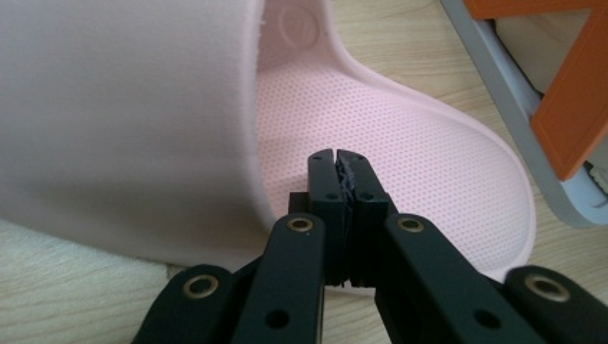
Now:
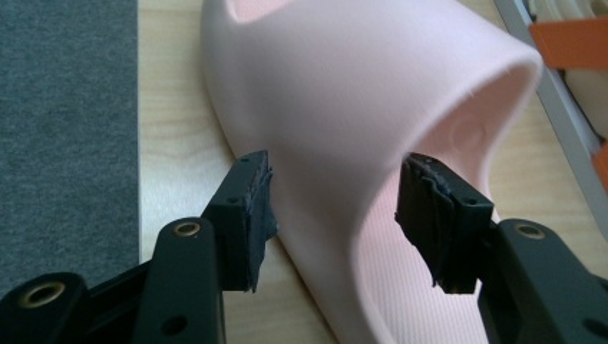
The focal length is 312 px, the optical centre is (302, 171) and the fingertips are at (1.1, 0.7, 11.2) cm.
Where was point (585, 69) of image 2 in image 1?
[515, 17]
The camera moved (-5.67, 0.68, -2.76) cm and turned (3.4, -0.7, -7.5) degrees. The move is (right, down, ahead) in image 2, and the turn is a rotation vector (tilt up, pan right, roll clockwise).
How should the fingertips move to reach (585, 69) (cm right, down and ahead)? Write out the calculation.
Match in image 1: (515, 17)
Lens distortion: small
Without the rotation = (515, 17) rotated by (-3.4, 0.7, 7.5) degrees = (532, 67)
Parallax in x = 532 - 585 = -53 px
Pixels from centre = 532 - 302 = 230 px
Depth = (focal length * move right - pixels from centre * move ahead) / parallax = (312 * (-5.67) - 230 * (-2.76)) / (-53) = (-1769.04 - (-634.8)) / (-53) = -1134.24 / (-53) = 21.4 cm
Right of the camera ~ 19.6 cm
Down from the camera ~ -7.1 cm
Offset = (right, down, depth) - fingertips = (19.6, -7.1, 21.4) - (1.1, 0.7, 11.2) = (18.5, -7.8, 10.2) cm
Would the fingertips close on that exact spot? no
